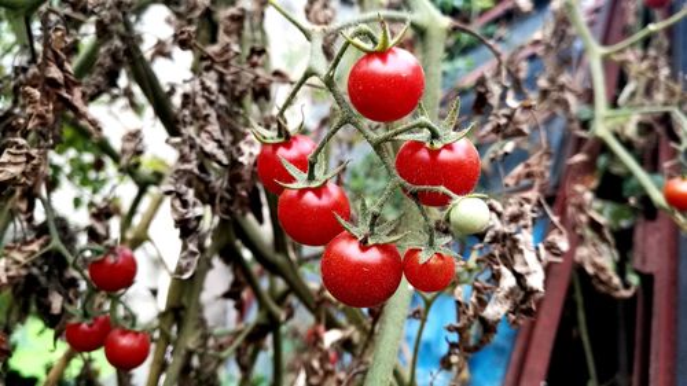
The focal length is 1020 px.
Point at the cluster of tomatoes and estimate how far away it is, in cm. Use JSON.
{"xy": [414, 165], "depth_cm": 33.3}
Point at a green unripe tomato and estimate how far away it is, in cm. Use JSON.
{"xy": [469, 216], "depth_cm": 31.9}
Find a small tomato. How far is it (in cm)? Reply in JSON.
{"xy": [428, 271], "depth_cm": 34.2}
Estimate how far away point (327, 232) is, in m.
0.347
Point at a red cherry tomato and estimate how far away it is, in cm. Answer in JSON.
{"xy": [440, 168], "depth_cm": 32.9}
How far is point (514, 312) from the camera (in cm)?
43.3
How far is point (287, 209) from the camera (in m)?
0.343
